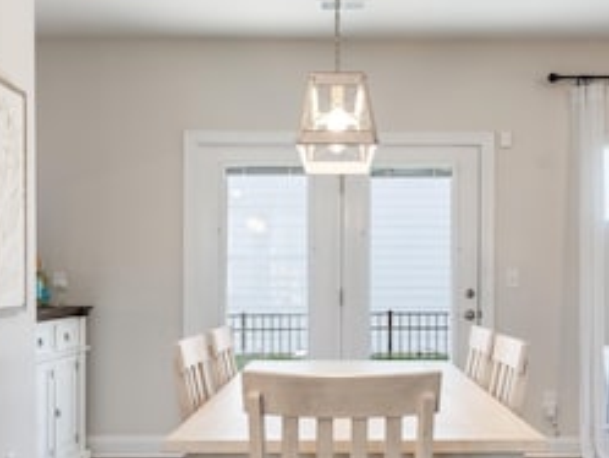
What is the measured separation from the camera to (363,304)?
17.4ft

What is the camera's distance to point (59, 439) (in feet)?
15.7

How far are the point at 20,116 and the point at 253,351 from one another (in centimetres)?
227

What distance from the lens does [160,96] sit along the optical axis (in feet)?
17.9

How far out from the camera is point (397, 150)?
5.34 m

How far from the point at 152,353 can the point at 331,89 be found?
292cm

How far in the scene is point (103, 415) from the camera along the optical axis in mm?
5316

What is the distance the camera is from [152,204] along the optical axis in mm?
5403

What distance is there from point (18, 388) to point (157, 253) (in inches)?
74.9

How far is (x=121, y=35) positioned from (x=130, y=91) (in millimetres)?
342

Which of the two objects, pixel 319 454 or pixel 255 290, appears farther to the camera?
pixel 255 290

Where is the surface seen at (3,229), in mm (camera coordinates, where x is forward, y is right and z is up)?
(3380, -1167, -6)

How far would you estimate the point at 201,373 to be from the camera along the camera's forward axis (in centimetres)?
301

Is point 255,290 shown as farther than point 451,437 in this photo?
Yes

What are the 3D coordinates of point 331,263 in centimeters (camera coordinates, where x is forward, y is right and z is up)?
(533, 18, -22)

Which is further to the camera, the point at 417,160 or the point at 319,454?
the point at 417,160

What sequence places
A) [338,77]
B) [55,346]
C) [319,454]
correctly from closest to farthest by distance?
[319,454], [338,77], [55,346]

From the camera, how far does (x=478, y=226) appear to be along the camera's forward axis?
529 centimetres

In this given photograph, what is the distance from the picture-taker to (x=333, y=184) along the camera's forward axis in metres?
5.35

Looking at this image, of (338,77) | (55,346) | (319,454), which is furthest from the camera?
(55,346)

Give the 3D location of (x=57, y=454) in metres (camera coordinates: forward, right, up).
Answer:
(4.73, -1.37, -1.26)

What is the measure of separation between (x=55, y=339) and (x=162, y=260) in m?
0.95

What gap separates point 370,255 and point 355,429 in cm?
348
